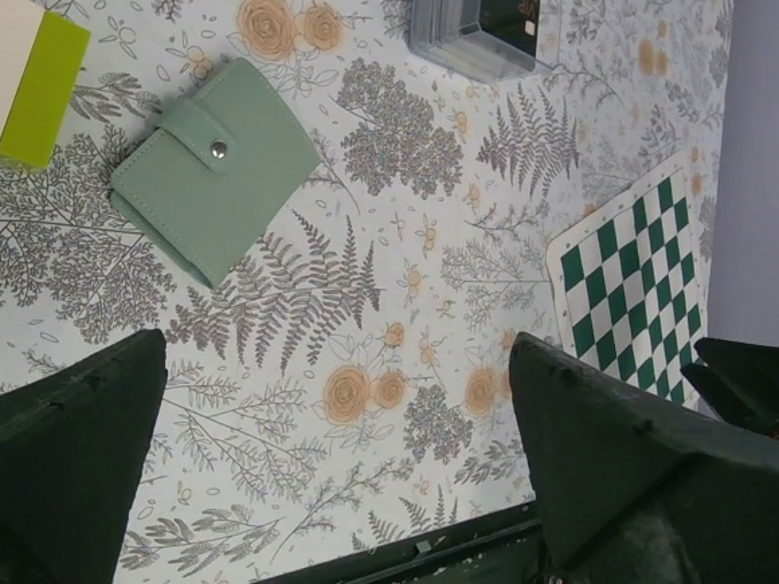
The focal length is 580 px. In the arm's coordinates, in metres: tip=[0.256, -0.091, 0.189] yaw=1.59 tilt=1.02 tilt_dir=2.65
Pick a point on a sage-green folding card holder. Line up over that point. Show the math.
Sage-green folding card holder: at (204, 184)
Spot straight below the gripper: (109, 293)
Gap right in the image ≈ 0.044 m
Gap up in the image ≈ 0.056 m
Image right, in the arm's axes = (cos(yaw), sin(yaw)) = (cos(1.59), sin(1.59)) = (-0.019, 1.000)
Image up, in the arm's axes = (-sin(yaw), cos(yaw)) = (-1.000, -0.019)
Move = gap right × image right + gap up × image up = 0.044 × (-0.019, 1.000) + 0.056 × (-1.000, -0.019) = (-0.057, 0.043) m
Goal = tip + move = (0.256, -0.091) + (-0.057, 0.043) = (0.199, -0.048) m
Length of the move = √((-0.057)² + 0.043²) = 0.071 m
Already lined up (within 0.02 m)? 0.071 ≥ 0.02, so no
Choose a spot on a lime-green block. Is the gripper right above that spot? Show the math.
Lime-green block: at (42, 100)
Spot straight below the gripper: (109, 293)
Gap right in the image ≈ -0.036 m
Gap up in the image ≈ 0.084 m
Image right, in the arm's axes = (cos(yaw), sin(yaw)) = (cos(1.59), sin(1.59)) = (-0.019, 1.000)
Image up, in the arm's axes = (-sin(yaw), cos(yaw)) = (-1.000, -0.019)
Move = gap right × image right + gap up × image up = -0.036 × (-0.019, 1.000) + 0.084 × (-1.000, -0.019) = (-0.083, -0.038) m
Goal = tip + move = (0.256, -0.091) + (-0.083, -0.038) = (0.173, -0.129) m
Length of the move = √((-0.083)² + (-0.038)²) = 0.091 m
Lined up (within 0.02 m)? 0.091 ≥ 0.02, so no
